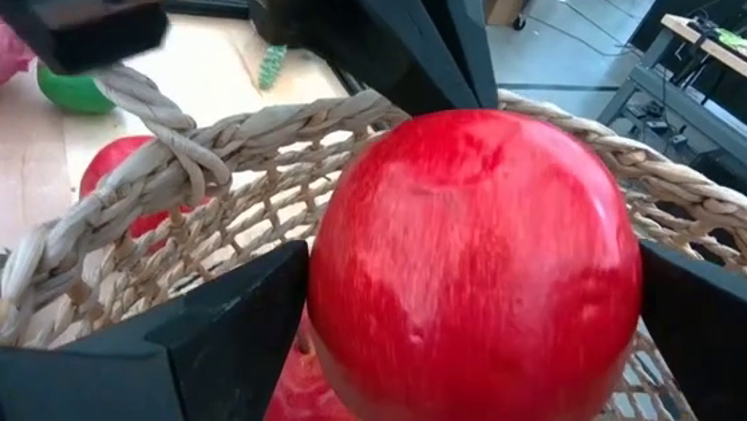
Along the image's vertical axis, the dragon fruit @ [14, 54] is displaced from the glossy red apple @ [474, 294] in this direction: up.
With the dragon fruit @ [14, 54] as the reference, the glossy red apple lies to the right in the picture.
Pushing the dragon fruit @ [14, 54] to the glossy red apple moves it, in depth from the camera, closer
